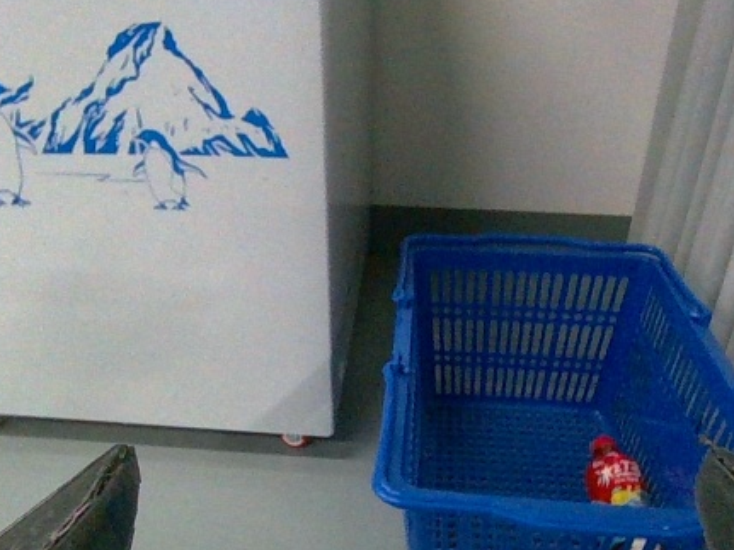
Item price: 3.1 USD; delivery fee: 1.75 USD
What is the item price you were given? The item price is 3.1 USD.
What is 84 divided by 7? It's 12
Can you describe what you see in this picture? A blue plastic basket holding a small red bottle-like item stands near a large white box-shaped object decorated with a blue drawing of penguins and mountains.
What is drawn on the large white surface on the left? Blue mountains and penguins
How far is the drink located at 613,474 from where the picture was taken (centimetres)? 76.0
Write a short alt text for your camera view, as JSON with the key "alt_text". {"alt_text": "A blue plastic basket with a small red item inside, next to a white cabinet-like object with a blue penguin and mountain design"}
